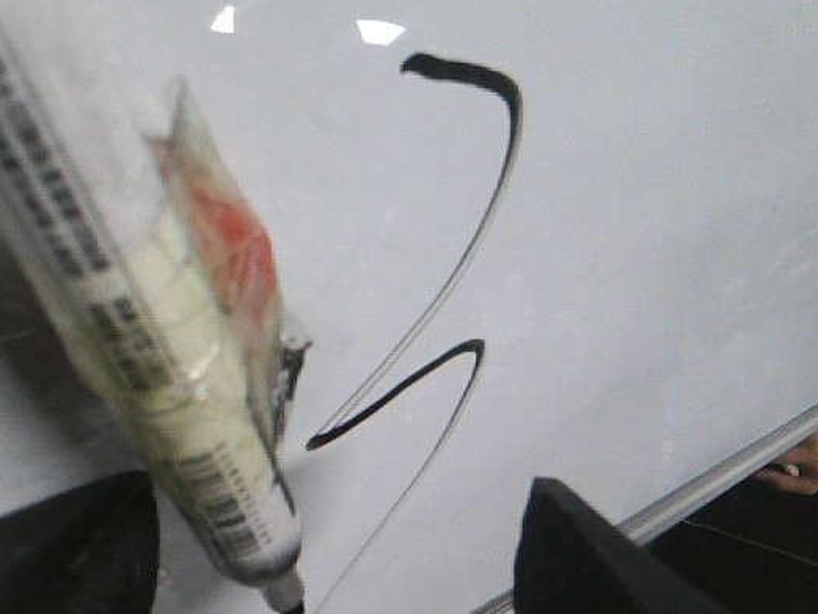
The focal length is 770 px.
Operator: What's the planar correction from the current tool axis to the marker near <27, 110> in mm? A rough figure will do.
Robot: left: 30, up: 63
